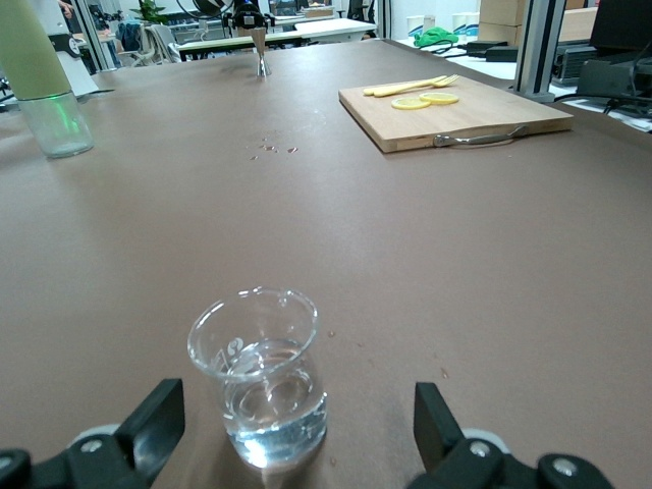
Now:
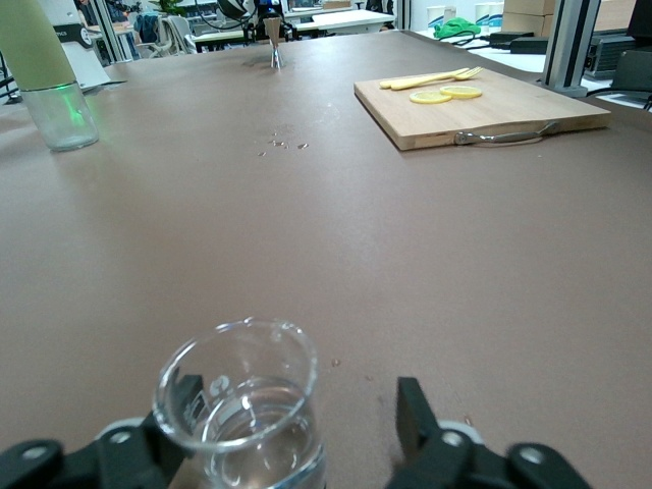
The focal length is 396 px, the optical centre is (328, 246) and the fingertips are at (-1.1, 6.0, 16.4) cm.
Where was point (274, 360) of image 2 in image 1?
[280, 323]
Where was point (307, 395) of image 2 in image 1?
[308, 344]
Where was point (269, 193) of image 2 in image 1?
[263, 192]
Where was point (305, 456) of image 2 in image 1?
[307, 403]
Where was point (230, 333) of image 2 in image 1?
[243, 300]
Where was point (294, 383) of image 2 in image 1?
[298, 342]
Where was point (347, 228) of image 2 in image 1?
[337, 222]
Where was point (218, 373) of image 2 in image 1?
[234, 335]
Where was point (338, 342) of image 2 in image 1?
[333, 317]
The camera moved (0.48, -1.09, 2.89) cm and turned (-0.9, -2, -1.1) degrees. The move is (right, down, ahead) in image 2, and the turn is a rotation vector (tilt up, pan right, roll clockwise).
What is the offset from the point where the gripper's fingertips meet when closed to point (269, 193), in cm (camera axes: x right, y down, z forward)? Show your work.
Same point in image 1: (263, 192)
Lens distortion: small
Corrected for the turn = (263, 192) rotated by (0.9, 2, 1.1) degrees = (278, 185)
Parallax in x = 278 − 269 = 9 px, too small to triangulate
Estimated depth ≈ 36.6 cm
Right of the camera = (x − centre x) × depth ÷ focal length = (269 − 328) × 36.6 ÷ 396 = -5.5 cm
Down from the camera = (y − centre y) × depth ÷ focal length = (193 − 246) × 36.6 ÷ 396 = -4.9 cm
From the fingertips = (right, down, depth) − fingertips = (-5.5, -4.9, 36.6) − (-1.1, 6.0, 16.4) = (-4.4, -10.9, 20.2) cm
Between the fingers? no
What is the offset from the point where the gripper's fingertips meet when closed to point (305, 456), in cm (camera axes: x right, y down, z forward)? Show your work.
Same point in image 1: (307, 403)
Lens distortion: small
Corrected for the turn = (307, 403) rotated by (0.9, 2, 1.1) degrees = (318, 395)
Parallax in y = 395 − 456 = -61 px
Pixels from centre = 395 − 246 = 149 px
Depth = (focal length × move down − pixels from centre × move ahead) ÷ parallax = (396 × (-1.09) − 149 × 2.89) ÷ (-61) = (-431.64 − 430.61) ÷ (-61) = -862.25 ÷ (-61) = 14.1 cm
Right of the camera = (x − centre x) × depth ÷ focal length = (305 − 328) × 14.1 ÷ 396 = -0.8 cm
Down from the camera = (y − centre y) × depth ÷ focal length = (456 − 246) × 14.1 ÷ 396 = 7.5 cm
From the fingertips = (right, down, depth) − fingertips = (-0.8, 7.5, 14.1) − (-1.1, 6.0, 16.4) = (0.3, 1.5, -2.3) cm
Between the fingers? maybe
